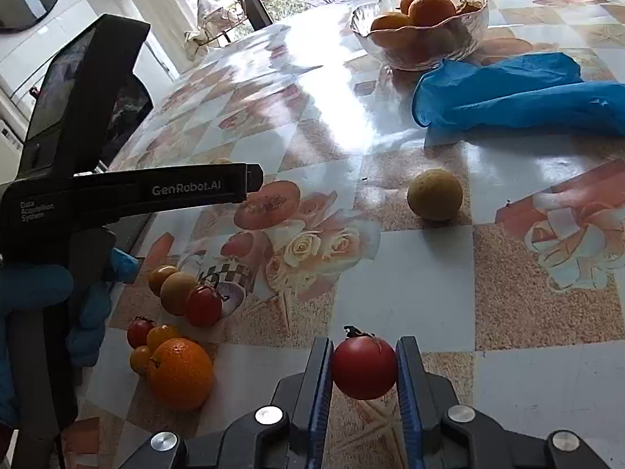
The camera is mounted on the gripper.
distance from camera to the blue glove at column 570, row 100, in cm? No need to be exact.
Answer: It's roughly 16 cm from the lens.
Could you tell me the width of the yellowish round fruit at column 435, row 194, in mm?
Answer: My estimate is 27 mm.
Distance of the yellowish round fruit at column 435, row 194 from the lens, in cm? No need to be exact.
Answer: I'd say 16 cm.
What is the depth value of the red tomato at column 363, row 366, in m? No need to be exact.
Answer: 0.11 m from the camera.
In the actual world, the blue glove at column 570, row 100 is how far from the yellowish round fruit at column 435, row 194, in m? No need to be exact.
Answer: Around 0.11 m, point to point.
